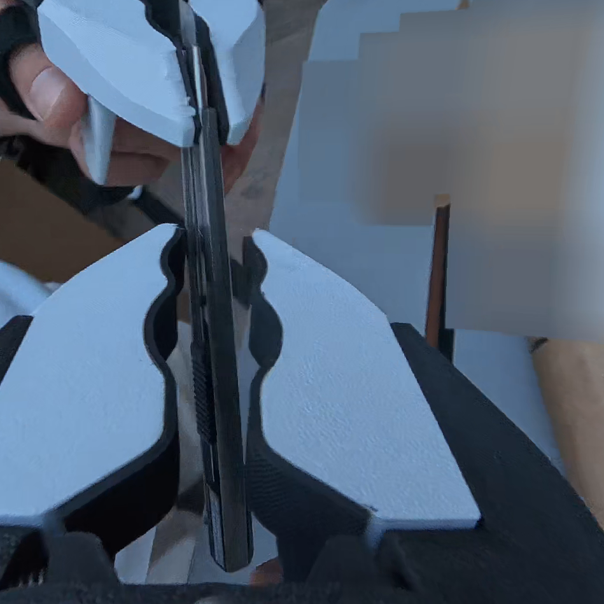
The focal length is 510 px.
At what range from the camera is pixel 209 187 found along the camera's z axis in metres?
0.119

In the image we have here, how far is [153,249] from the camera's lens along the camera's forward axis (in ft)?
0.360

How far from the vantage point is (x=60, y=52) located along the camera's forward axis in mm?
121

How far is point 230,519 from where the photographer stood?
0.138 meters

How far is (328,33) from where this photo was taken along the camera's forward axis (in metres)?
0.579

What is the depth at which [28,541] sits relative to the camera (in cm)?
5.7

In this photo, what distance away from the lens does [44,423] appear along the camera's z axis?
6.9cm

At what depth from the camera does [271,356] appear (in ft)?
0.312

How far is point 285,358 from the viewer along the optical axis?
8.7cm
